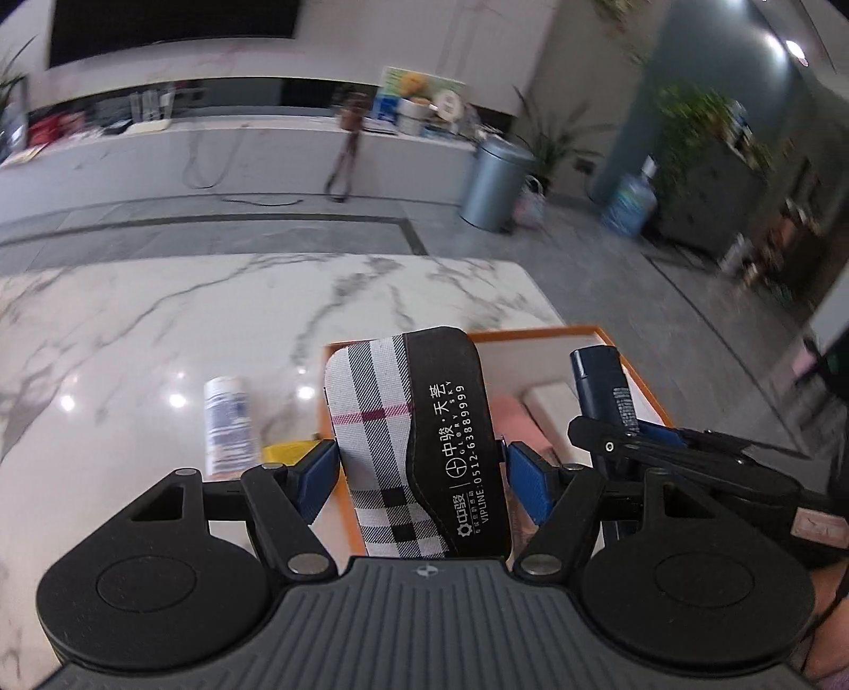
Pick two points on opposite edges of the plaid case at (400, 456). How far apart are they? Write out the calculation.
Actual size: about 5.7 cm
Edge pixels: (343, 468), (494, 437)
Size in pixels = sqrt((494 - 343)^2 + (468 - 437)^2) = 154 px
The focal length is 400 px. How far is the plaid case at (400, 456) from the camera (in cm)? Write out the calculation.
Distance = focal length * actual size / size in pixels = 400 * 5.7 / 154 = 14.8 cm
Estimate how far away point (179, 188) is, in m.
1.330
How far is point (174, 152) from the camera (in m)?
1.215
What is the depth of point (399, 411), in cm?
14.1
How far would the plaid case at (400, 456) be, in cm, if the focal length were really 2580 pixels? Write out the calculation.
Distance = focal length * actual size / size in pixels = 2580 * 5.7 / 154 = 95.5 cm
